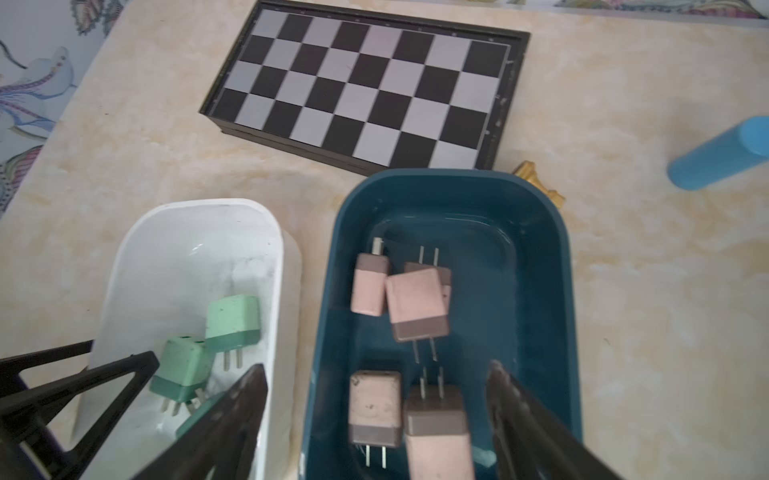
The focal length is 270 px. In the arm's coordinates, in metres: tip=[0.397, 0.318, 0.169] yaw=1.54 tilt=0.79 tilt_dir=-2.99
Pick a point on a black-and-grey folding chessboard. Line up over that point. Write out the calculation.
Black-and-grey folding chessboard: pixel (369, 92)
Where the gripper would land: (410, 351)
Error right in the picture ≈ -0.034 m
Error up in the picture ≈ 0.239 m
Picture right, in the arm's axes = (cos(yaw), sin(yaw)) = (cos(1.54), sin(1.54)) = (0.031, 1.000)
Picture up, in the arm's axes = (-sin(yaw), cos(yaw)) = (-1.000, 0.031)
Move = error right * picture right + error up * picture up = -0.034 * (0.031, 1.000) + 0.239 * (-1.000, 0.031) = (-0.240, -0.027) m
Target = tip + move = (0.397, 0.318) + (-0.240, -0.027) = (0.157, 0.291) m
Distance to move = sqrt((-0.240)^2 + (-0.027)^2) = 0.242 m
Already lined up (within 0.02 m)? 0.242 >= 0.02, so no
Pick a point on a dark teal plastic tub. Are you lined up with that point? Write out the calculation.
Dark teal plastic tub: pixel (492, 222)
Where the gripper would land: (410, 351)
Error right in the picture ≈ 0.081 m
Error up in the picture ≈ 0.108 m
Picture right, in the arm's axes = (cos(yaw), sin(yaw)) = (cos(1.54), sin(1.54)) = (0.031, 1.000)
Picture up, in the arm's axes = (-sin(yaw), cos(yaw)) = (-1.000, 0.031)
Move = error right * picture right + error up * picture up = 0.081 * (0.031, 1.000) + 0.108 * (-1.000, 0.031) = (-0.105, 0.084) m
Target = tip + move = (0.397, 0.318) + (-0.105, 0.084) = (0.292, 0.402) m
Distance to move = sqrt((-0.105)^2 + 0.084^2) = 0.134 m
Lined up (within 0.02 m)? 0.134 >= 0.02, so no
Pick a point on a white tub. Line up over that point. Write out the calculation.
White tub: pixel (201, 251)
Where the gripper would land: (410, 351)
Error right in the picture ≈ -0.227 m
Error up in the picture ≈ 0.091 m
Picture right, in the arm's axes = (cos(yaw), sin(yaw)) = (cos(1.54), sin(1.54)) = (0.031, 1.000)
Picture up, in the arm's axes = (-sin(yaw), cos(yaw)) = (-1.000, 0.031)
Move = error right * picture right + error up * picture up = -0.227 * (0.031, 1.000) + 0.091 * (-1.000, 0.031) = (-0.098, -0.224) m
Target = tip + move = (0.397, 0.318) + (-0.098, -0.224) = (0.299, 0.094) m
Distance to move = sqrt((-0.098)^2 + (-0.224)^2) = 0.244 m
Already lined up (within 0.02 m)? 0.244 >= 0.02, so no
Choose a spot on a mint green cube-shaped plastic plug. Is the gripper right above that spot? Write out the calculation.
Mint green cube-shaped plastic plug: pixel (233, 322)
Where the gripper would land: (410, 351)
Error right in the picture ≈ -0.165 m
Error up in the picture ≈ 0.021 m
Picture right, in the arm's axes = (cos(yaw), sin(yaw)) = (cos(1.54), sin(1.54)) = (0.031, 1.000)
Picture up, in the arm's axes = (-sin(yaw), cos(yaw)) = (-1.000, 0.031)
Move = error right * picture right + error up * picture up = -0.165 * (0.031, 1.000) + 0.021 * (-1.000, 0.031) = (-0.026, -0.164) m
Target = tip + move = (0.397, 0.318) + (-0.026, -0.164) = (0.371, 0.154) m
Distance to move = sqrt((-0.026)^2 + (-0.164)^2) = 0.166 m
Lined up (within 0.02 m)? 0.166 >= 0.02, so no
